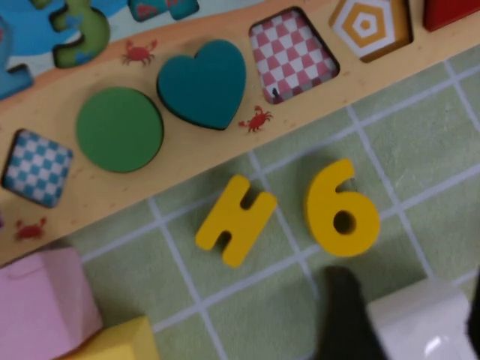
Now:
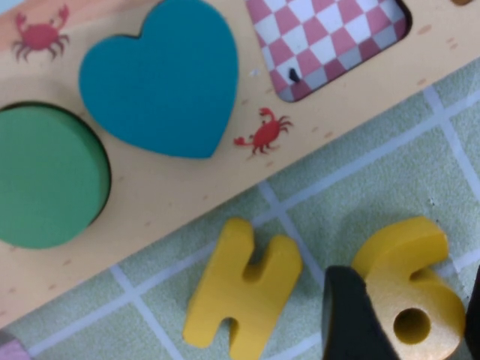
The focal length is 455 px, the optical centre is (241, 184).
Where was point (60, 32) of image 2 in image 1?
[150, 53]
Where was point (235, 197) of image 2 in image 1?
[234, 163]
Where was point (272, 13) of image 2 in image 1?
[265, 58]
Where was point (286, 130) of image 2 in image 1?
[268, 120]
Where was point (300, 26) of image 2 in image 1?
[280, 67]
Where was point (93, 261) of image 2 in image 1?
[142, 189]
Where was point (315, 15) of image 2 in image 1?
[288, 62]
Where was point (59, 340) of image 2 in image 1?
[105, 250]
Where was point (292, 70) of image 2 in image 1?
[274, 89]
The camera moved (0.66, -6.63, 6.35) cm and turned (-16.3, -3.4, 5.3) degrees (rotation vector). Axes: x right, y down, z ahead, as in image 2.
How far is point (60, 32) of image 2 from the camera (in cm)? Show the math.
Match in image 1: (150, 53)
Lens distortion: small
With the camera's turn undone = (150, 53) rotated by (16.3, 3.4, -5.3) degrees = (148, -92)
Disparity in y = -92 − 32 = -124 px
Pixels from centre = -92 − 184 = -276 px
Depth = (focal length × move down − pixels from centre × move ahead) ÷ disparity = (455 × (-6.63) − (-276) × 6.35) ÷ (-124) = (-3016.65 − (-1752.6)) ÷ (-124) = -1264.05 ÷ (-124) = 10.2 cm
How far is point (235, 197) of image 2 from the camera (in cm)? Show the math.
Match in image 1: (234, 163)
Lens distortion: small
With the camera's turn undone = (234, 163) rotated by (16.3, 3.4, -5.3) degrees = (253, 27)
Disparity in y = 27 − 197 = -170 px
Pixels from centre = 27 − 184 = -157 px
Depth = (focal length × move down − pixels from centre × move ahead) ÷ disparity = (455 × (-6.63) − (-157) × 6.35) ÷ (-170) = (-3016.65 − (-996.95)) ÷ (-170) = -2019.7 ÷ (-170) = 11.9 cm
